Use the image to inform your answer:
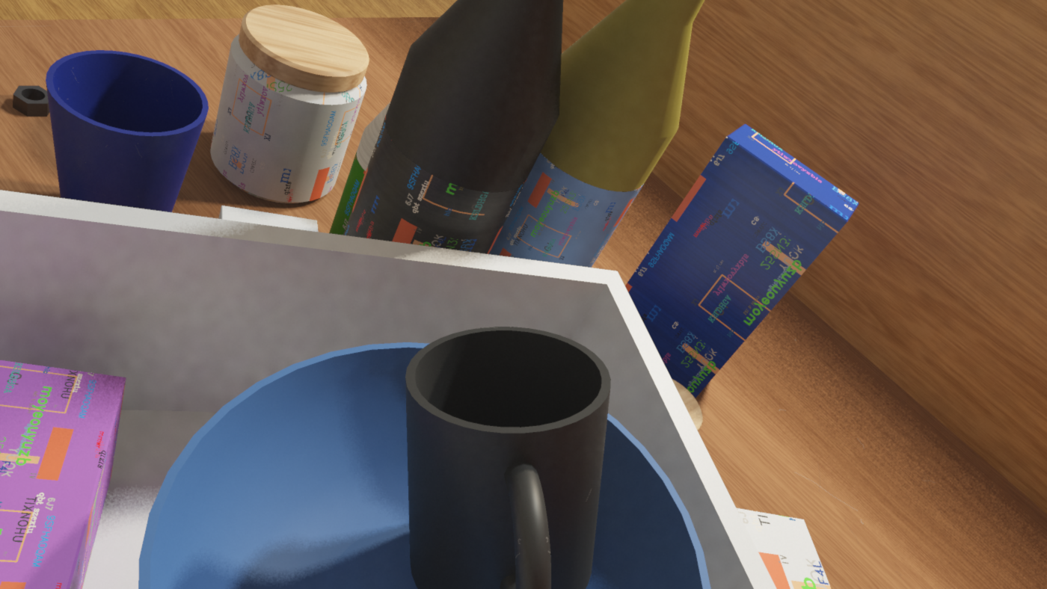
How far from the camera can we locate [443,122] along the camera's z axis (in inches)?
13.59

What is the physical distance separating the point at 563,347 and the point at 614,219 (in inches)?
6.80

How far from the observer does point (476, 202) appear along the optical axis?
0.37 meters

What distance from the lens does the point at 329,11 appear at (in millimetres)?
2346

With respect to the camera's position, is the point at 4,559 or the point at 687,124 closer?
the point at 4,559

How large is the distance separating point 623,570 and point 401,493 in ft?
0.31

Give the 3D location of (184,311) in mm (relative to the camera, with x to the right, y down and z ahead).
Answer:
(-148, 7, 344)

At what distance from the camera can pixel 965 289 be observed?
64.8 centimetres

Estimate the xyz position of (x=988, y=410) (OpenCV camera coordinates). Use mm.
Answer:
(390, 97, 661)

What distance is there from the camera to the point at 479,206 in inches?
14.75

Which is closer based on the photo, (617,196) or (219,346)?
(219,346)

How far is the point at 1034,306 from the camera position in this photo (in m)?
0.62

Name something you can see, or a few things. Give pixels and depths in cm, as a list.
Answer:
- box (732, 253): 51.2 cm
- jar (288, 104): 48.1 cm

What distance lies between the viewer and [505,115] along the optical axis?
34.3 centimetres

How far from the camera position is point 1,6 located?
1726 mm

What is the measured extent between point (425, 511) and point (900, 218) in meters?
0.55

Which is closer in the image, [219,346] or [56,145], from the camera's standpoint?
[219,346]

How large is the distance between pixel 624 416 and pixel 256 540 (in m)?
0.18
